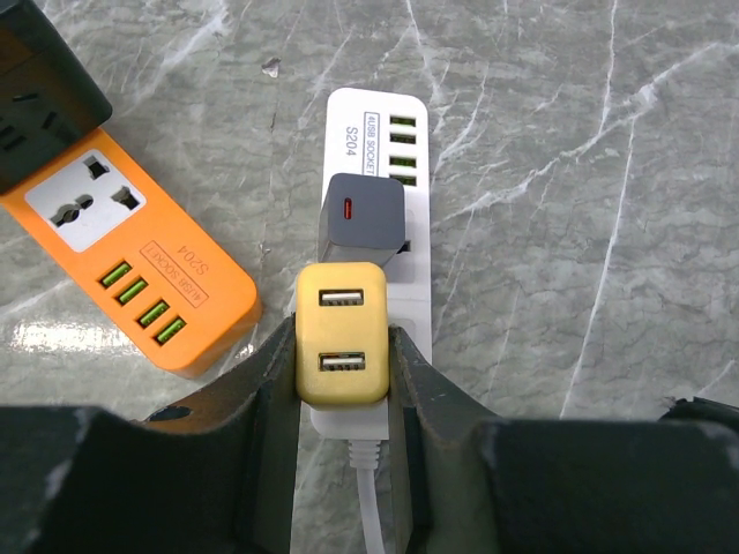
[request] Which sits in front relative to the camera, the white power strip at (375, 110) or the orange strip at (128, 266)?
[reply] the orange strip
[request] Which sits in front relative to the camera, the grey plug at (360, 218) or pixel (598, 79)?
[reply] the grey plug at (360, 218)
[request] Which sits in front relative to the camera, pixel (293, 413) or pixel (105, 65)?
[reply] pixel (293, 413)
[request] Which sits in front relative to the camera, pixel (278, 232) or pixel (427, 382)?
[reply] pixel (427, 382)
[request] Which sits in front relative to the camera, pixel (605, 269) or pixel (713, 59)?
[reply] pixel (605, 269)
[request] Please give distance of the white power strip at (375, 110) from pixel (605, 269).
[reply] about 15.0 centimetres
